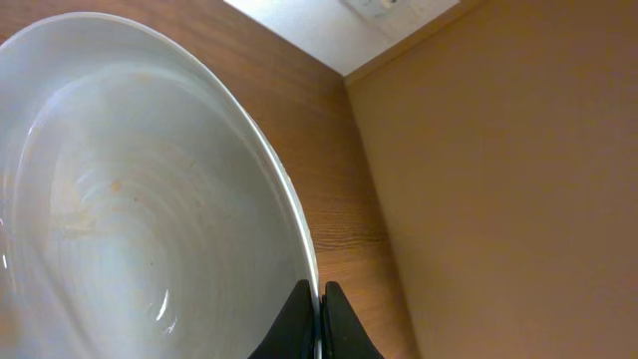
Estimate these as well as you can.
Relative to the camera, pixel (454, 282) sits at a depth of fifty-eight centimetres.
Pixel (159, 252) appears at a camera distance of fourteen centimetres.
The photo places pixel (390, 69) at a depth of seventy-four centimetres.
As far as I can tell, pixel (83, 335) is fifteen centimetres from the camera.
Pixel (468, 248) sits fifty-eight centimetres from the camera.
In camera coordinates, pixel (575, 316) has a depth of forty-seven centimetres.
